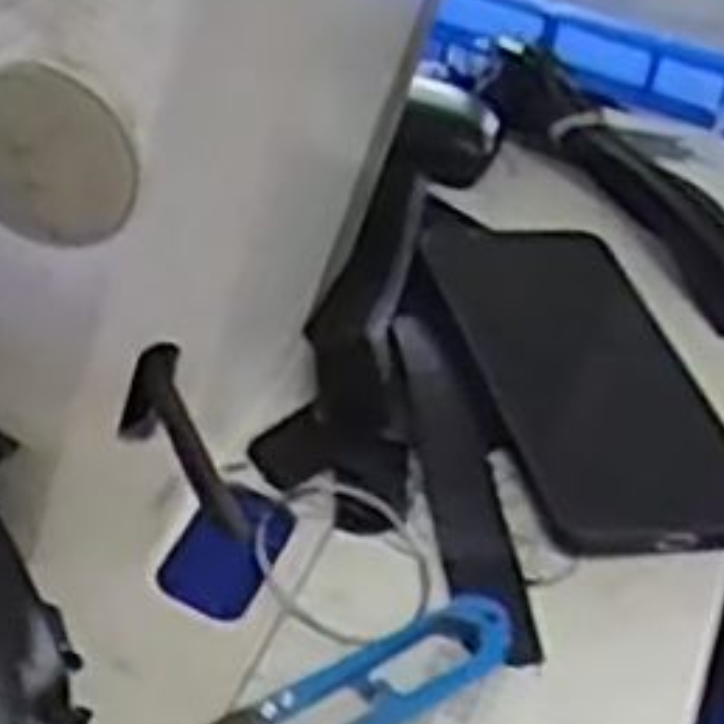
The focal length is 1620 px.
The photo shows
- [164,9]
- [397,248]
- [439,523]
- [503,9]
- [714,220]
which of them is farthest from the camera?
[503,9]

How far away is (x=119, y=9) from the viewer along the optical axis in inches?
13.69

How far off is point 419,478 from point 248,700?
105 millimetres

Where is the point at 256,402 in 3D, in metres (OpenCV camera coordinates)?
(-0.034, 0.013, 0.531)

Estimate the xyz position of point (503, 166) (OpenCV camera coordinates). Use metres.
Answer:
(0.061, -0.085, 0.709)

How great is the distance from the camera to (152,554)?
475mm

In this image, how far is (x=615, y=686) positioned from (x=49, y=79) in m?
0.24

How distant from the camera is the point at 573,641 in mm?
483

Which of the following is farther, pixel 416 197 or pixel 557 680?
pixel 416 197

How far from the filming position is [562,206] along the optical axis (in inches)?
26.88

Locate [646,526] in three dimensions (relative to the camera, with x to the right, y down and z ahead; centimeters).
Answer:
(8.8, 5.1, 52.4)

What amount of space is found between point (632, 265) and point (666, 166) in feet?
0.32

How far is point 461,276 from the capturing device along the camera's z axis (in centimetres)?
62.6

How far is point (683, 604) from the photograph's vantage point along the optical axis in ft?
1.66

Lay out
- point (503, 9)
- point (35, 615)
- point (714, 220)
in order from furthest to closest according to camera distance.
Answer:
point (503, 9) → point (714, 220) → point (35, 615)

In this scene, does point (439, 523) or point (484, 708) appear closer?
point (484, 708)

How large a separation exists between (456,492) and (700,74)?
0.34 m

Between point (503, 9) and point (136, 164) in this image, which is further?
point (503, 9)

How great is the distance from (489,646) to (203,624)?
0.266ft

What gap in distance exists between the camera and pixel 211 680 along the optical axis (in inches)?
17.96

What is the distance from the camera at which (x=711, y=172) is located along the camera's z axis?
2.440 ft

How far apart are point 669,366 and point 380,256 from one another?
0.11 metres

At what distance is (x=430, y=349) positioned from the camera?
57.4 cm
